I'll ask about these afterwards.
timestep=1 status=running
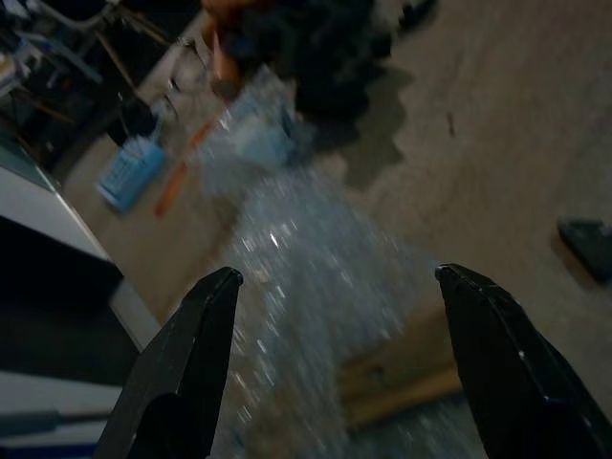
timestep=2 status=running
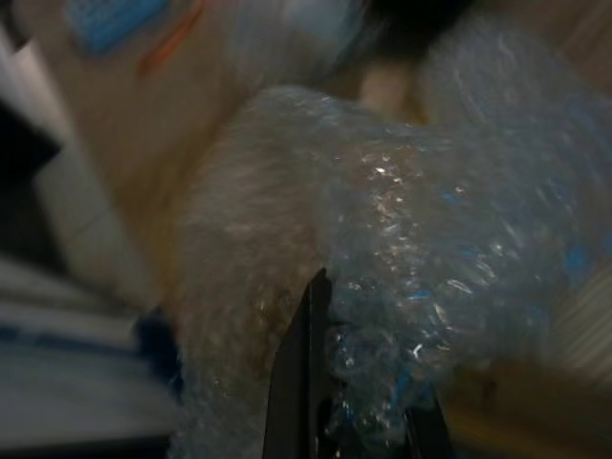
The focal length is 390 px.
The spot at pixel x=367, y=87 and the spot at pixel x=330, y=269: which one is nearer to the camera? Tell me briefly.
Pretty sure it's the spot at pixel x=330, y=269.

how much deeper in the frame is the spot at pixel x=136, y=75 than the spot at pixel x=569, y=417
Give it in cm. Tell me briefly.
That's about 15.9 centimetres.

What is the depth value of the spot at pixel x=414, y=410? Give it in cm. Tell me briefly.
Roughly 6.9 centimetres from the viewpoint.

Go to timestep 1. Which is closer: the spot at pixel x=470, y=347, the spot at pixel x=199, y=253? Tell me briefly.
It's the spot at pixel x=470, y=347.

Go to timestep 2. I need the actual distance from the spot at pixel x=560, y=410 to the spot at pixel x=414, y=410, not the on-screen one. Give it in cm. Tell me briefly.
Around 10.6 centimetres, point to point.

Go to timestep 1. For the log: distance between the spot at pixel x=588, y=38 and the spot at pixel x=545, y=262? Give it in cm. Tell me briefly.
approx 15.0 centimetres

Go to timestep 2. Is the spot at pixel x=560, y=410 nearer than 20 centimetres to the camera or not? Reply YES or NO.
YES.

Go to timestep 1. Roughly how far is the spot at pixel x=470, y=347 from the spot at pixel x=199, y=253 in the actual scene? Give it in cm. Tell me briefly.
About 25.2 centimetres apart.

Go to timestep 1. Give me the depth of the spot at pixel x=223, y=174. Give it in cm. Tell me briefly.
The camera is 29.8 centimetres from the spot at pixel x=223, y=174.

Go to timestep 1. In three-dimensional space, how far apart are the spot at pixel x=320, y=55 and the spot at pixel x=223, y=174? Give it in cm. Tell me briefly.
roughly 11.3 centimetres

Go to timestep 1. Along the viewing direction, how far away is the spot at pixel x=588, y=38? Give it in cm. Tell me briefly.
Depth: 23.6 centimetres.

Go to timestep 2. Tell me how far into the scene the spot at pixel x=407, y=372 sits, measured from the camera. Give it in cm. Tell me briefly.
It's 7.3 centimetres away.

